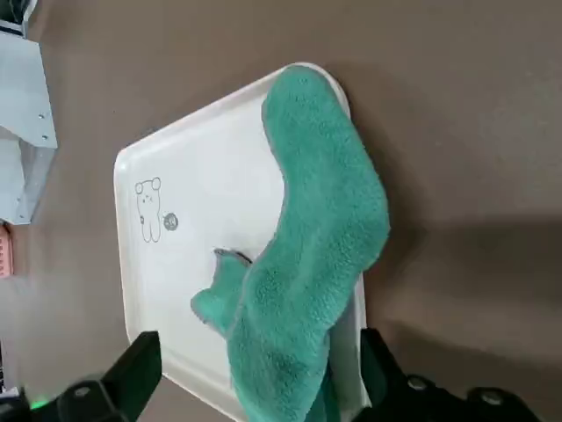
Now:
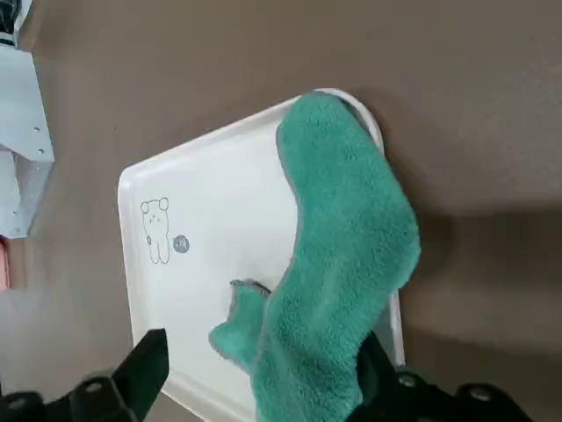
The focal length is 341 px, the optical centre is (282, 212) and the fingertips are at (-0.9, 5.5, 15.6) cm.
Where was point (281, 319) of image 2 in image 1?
[258, 289]
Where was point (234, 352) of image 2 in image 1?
[214, 317]
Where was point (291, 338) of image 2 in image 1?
[265, 307]
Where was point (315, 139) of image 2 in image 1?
[295, 115]
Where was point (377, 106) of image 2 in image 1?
[348, 81]
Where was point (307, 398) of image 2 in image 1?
[274, 362]
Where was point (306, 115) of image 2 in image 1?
[286, 90]
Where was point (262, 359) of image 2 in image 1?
[238, 325]
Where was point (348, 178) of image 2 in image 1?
[324, 155]
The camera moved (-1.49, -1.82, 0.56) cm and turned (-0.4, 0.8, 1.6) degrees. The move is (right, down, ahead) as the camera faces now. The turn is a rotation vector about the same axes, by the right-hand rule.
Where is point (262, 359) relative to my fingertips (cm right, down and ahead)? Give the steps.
In image 1: (238, 325)
Lens distortion: small
Without the rotation = (238, 325) rotated by (0.4, -0.8, -1.6) degrees = (236, 324)
Shift in y = 324 - 359 = -35 px
Pixels from centre = 324 - 212 = 112 px
Depth = (focal length * move down - pixels from centre * move ahead) / shift = (341 * (-1.82) - 112 * 0.56) / (-35) = (-620.62 - 62.72) / (-35) = -683.34 / (-35) = 19.5 cm
Right of the camera = (x - centre x) * depth / focal length = (262 - 282) * 19.5 / 341 = -1.1 cm
Down from the camera = (y - centre y) * depth / focal length = (359 - 212) * 19.5 / 341 = 8.4 cm
From the fingertips = (right, down, depth) - fingertips = (-1.1, 8.4, 19.5) - (-0.9, 5.5, 15.6) = (-0.2, 2.9, 3.9) cm
Between the fingers? no
